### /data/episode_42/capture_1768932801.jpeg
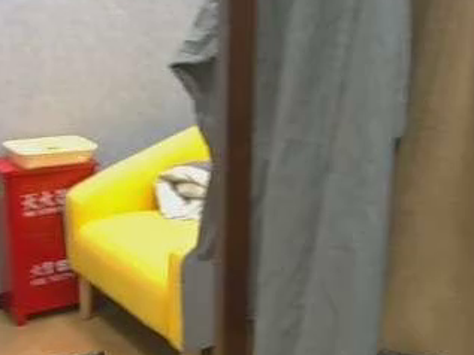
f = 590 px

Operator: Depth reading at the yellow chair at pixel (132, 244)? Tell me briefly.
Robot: Approximately 1.84 metres.
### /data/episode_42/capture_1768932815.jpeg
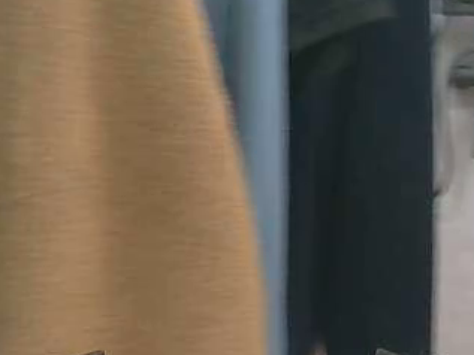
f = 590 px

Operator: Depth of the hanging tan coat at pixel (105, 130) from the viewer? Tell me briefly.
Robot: 0.26 metres or so.
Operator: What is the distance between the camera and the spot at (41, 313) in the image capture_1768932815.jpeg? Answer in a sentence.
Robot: That's 0.25 metres.
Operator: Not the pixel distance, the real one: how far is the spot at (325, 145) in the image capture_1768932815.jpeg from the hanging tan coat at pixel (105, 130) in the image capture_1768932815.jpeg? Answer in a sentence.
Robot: It's about 0.47 metres.
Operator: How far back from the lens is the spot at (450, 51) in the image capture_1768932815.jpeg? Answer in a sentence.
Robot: The spot at (450, 51) in the image capture_1768932815.jpeg sits about 1.48 metres away.
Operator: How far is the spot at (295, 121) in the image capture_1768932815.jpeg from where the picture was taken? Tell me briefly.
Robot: 0.69 metres from the camera.
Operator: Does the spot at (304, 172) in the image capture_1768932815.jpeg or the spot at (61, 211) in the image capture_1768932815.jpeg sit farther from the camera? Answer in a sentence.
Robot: The spot at (304, 172) in the image capture_1768932815.jpeg sits farther back.
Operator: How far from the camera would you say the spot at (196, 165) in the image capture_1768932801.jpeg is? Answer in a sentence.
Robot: I'd say 2.21 metres.
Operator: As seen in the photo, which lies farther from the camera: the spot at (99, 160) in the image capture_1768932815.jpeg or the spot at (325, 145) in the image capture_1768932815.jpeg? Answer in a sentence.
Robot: That's the spot at (325, 145) in the image capture_1768932815.jpeg.
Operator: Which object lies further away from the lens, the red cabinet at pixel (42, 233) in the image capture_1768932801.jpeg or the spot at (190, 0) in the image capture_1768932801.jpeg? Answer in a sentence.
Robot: It would be the spot at (190, 0) in the image capture_1768932801.jpeg.
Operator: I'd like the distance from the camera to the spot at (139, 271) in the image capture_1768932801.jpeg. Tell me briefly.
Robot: 1.73 metres.
